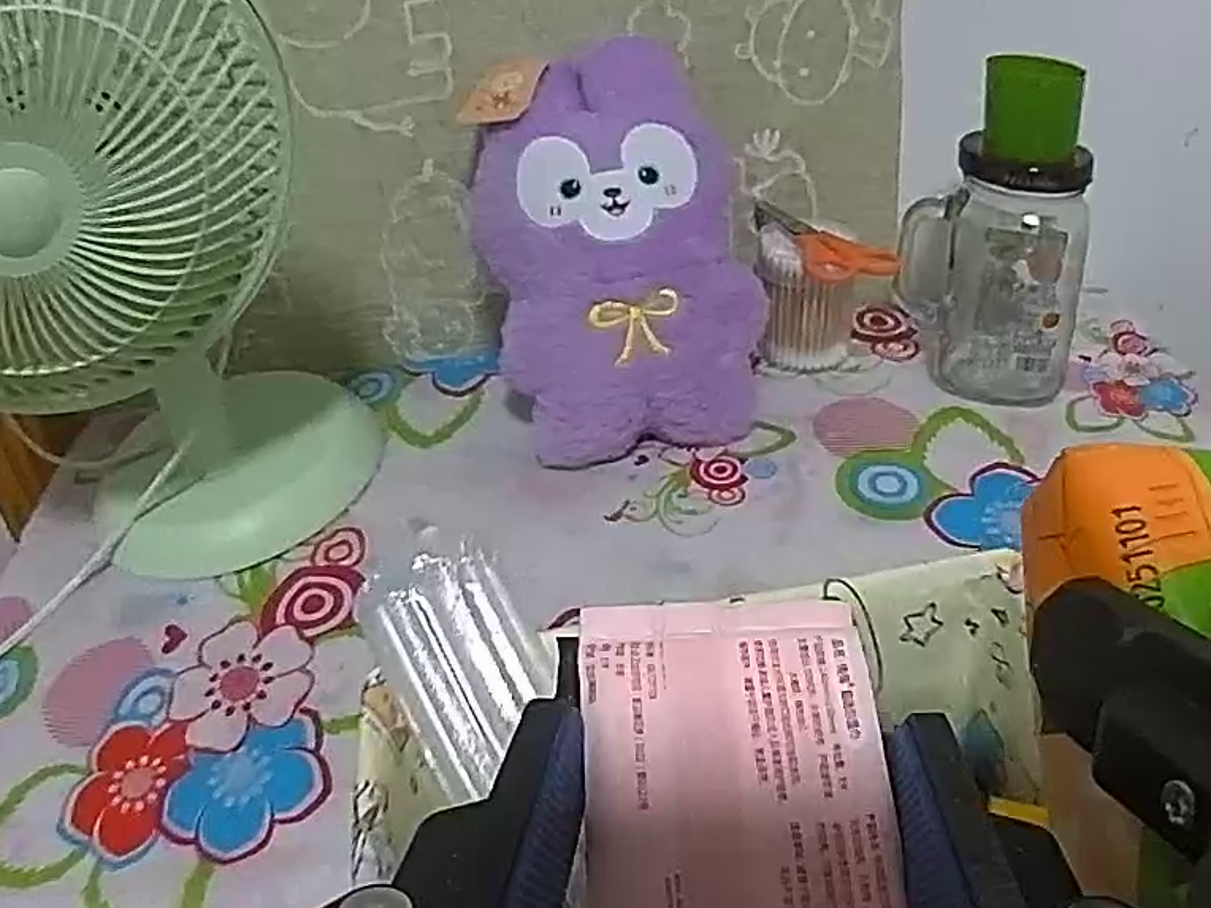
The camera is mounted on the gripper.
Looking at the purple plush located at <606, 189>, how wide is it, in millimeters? 118 mm
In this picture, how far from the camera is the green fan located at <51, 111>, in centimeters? 26.2 cm
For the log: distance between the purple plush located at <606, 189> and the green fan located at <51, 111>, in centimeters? 26.6 cm
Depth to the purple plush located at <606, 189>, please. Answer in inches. 18.1 in
